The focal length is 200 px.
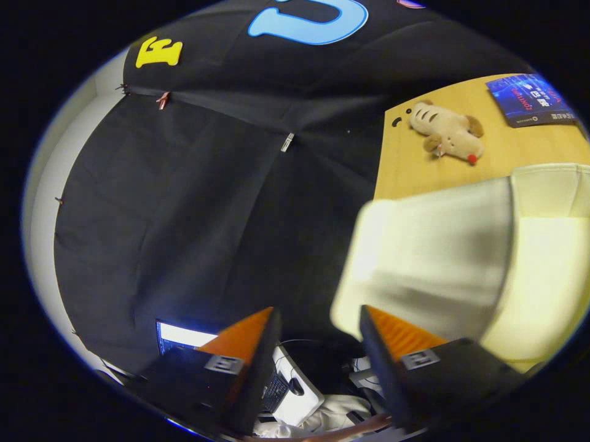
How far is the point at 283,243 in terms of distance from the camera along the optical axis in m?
0.863

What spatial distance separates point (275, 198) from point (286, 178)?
4.95 inches

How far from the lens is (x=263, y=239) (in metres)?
0.837

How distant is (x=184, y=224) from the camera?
28.88 inches

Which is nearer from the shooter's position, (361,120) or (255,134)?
(361,120)

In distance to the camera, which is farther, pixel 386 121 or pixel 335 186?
pixel 335 186

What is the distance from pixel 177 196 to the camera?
737 mm

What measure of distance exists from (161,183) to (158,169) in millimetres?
83

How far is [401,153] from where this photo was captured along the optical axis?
1.714 ft

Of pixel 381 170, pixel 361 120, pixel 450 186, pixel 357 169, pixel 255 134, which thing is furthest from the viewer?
pixel 357 169

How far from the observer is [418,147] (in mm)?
458

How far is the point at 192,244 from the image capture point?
735 millimetres

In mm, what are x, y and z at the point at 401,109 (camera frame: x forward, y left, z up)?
(575, -382, 496)

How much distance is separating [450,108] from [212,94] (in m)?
0.993

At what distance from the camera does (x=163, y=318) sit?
599mm

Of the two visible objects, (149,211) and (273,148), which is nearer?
(149,211)

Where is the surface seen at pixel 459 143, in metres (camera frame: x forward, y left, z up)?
(0.282, -0.329, 0.191)

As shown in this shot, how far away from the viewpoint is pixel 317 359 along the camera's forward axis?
615 mm

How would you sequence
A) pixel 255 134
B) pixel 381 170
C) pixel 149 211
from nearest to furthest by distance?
pixel 381 170
pixel 149 211
pixel 255 134

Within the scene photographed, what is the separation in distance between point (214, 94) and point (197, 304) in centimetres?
109.7

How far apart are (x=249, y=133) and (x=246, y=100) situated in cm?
19.7

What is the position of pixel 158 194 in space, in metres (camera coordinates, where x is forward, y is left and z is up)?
(0.706, 0.583, 0.131)

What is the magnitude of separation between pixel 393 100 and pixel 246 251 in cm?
94.5
